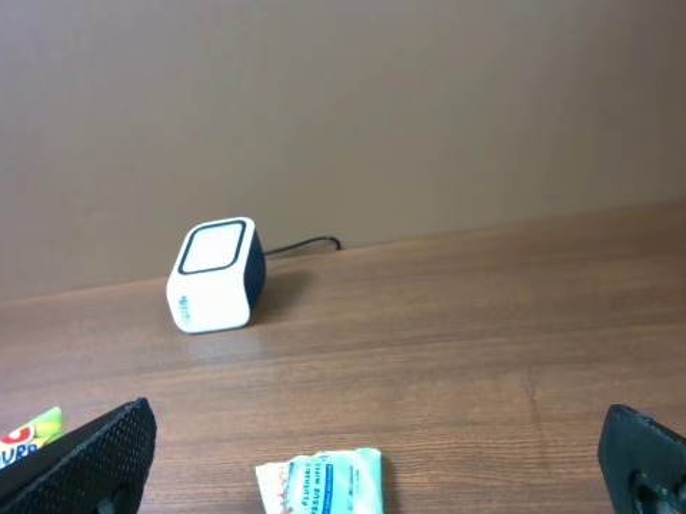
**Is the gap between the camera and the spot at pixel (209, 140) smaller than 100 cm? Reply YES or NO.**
YES

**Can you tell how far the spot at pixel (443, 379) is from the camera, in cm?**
about 36.8 cm

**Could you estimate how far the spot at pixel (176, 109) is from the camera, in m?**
about 0.590 m

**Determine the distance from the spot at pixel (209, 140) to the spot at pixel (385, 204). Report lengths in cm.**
about 23.9 cm

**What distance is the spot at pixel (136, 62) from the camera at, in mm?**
about 570 mm

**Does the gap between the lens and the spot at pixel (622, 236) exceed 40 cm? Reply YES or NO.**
YES

